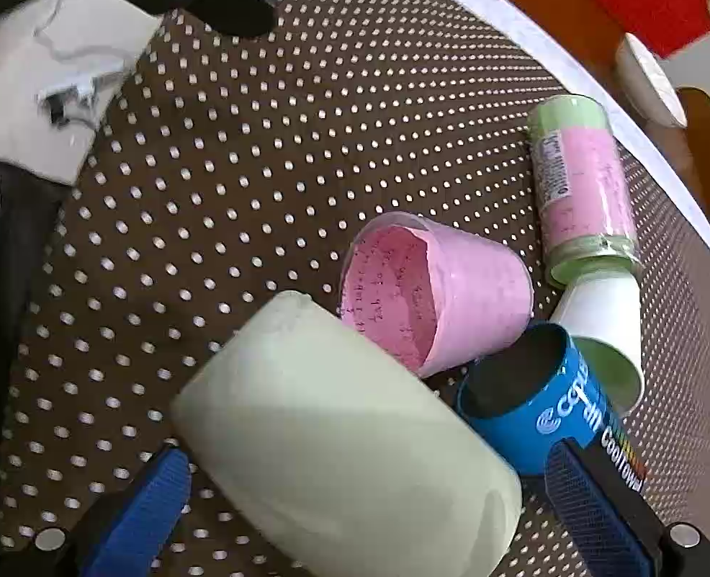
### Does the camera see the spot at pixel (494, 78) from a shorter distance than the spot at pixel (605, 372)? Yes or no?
No

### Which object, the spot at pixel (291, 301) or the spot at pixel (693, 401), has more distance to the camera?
For the spot at pixel (291, 301) versus the spot at pixel (693, 401), the deeper object is the spot at pixel (693, 401).

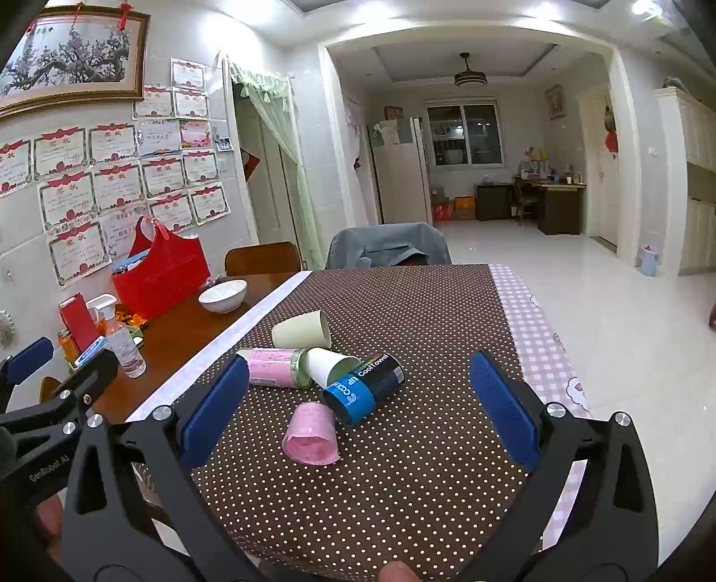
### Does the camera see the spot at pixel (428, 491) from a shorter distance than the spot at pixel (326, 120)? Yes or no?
Yes

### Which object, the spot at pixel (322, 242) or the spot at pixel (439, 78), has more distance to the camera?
For the spot at pixel (322, 242) versus the spot at pixel (439, 78), the deeper object is the spot at pixel (439, 78).

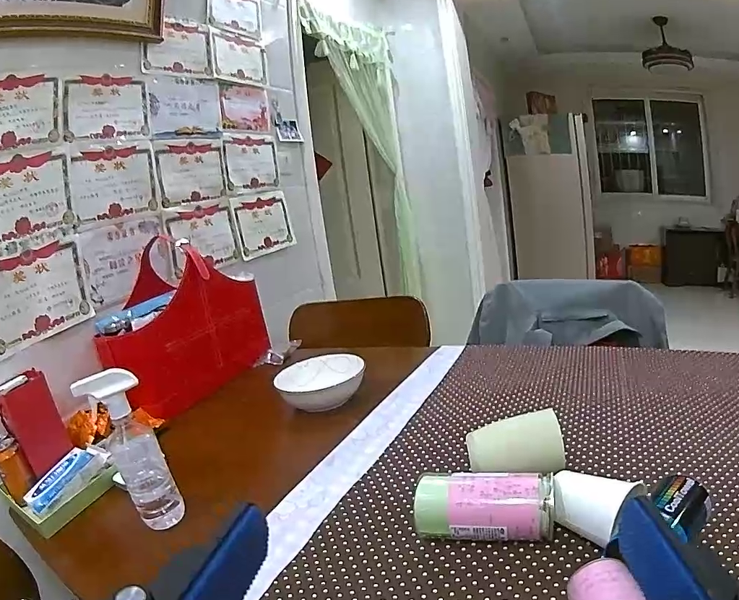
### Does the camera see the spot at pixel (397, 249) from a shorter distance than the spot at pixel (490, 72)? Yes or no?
Yes

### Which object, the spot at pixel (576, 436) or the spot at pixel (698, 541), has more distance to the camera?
For the spot at pixel (576, 436) versus the spot at pixel (698, 541), the deeper object is the spot at pixel (576, 436).

